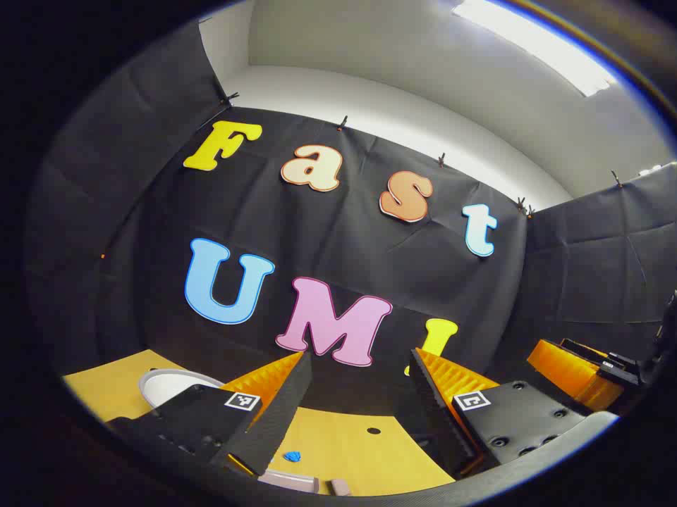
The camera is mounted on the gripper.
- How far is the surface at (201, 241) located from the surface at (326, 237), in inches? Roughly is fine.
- 16 inches.
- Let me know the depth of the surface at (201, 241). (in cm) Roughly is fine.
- 62 centimetres.
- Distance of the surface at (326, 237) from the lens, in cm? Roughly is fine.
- 67 centimetres.
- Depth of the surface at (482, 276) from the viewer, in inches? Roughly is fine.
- 27 inches.
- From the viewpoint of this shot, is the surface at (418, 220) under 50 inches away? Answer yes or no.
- Yes.
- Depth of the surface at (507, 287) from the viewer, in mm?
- 689 millimetres.
